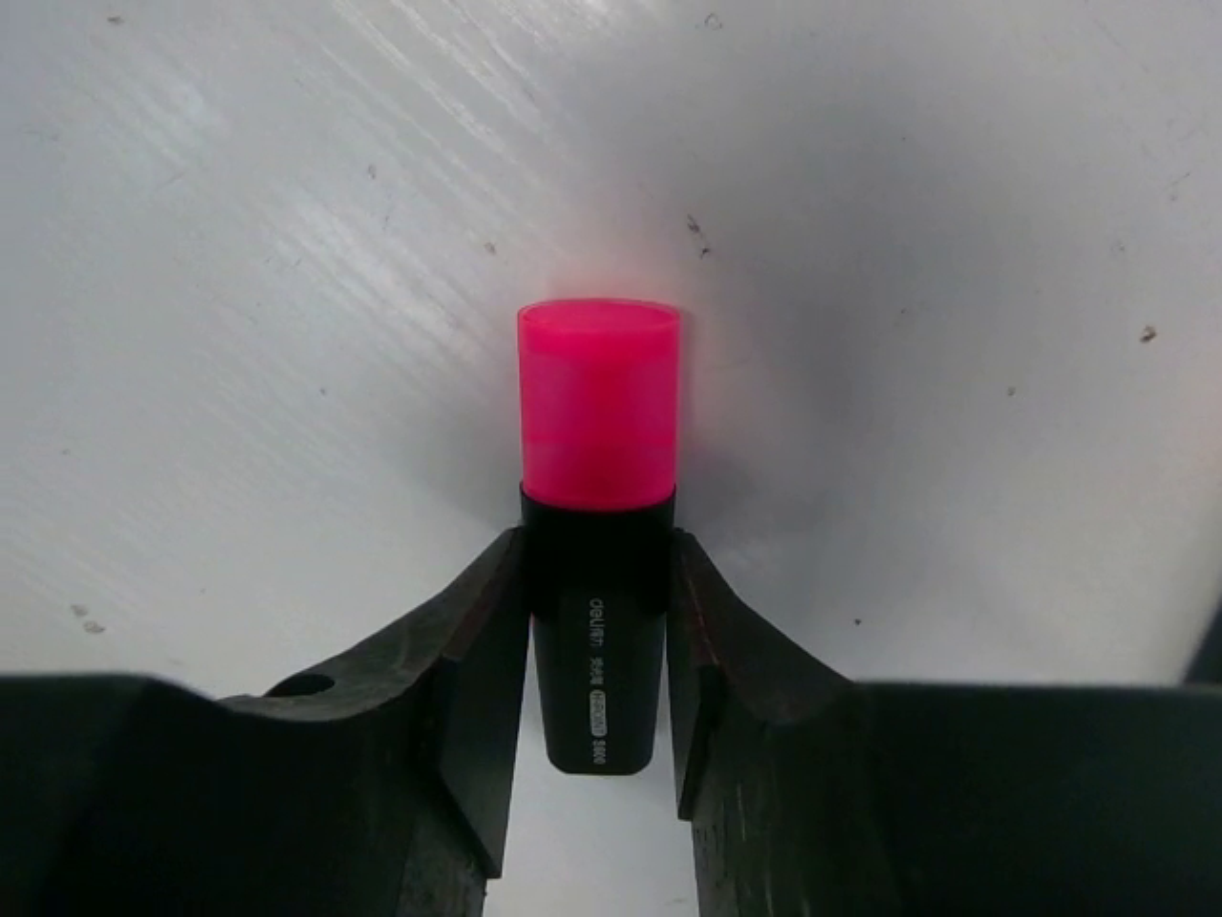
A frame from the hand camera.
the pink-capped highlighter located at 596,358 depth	11.3 centimeters
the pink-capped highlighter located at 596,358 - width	2.5 centimeters
